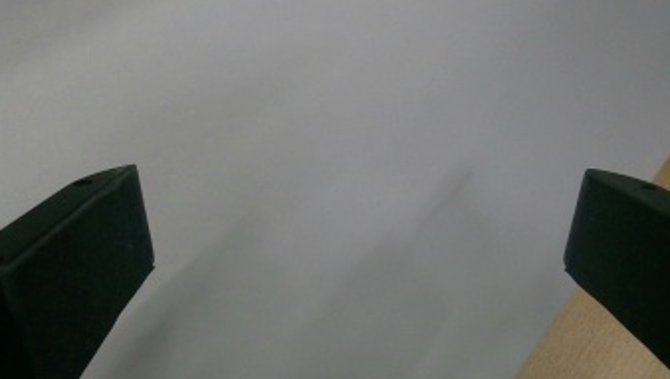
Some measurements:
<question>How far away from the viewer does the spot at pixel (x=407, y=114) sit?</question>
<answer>5.8 inches</answer>
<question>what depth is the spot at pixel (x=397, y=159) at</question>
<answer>5.5 inches</answer>
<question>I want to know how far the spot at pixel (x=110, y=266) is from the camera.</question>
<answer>2.9 inches</answer>
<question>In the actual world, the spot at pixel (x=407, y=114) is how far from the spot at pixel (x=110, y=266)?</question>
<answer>4.2 inches</answer>
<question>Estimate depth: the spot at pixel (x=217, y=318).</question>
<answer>4.4 inches</answer>
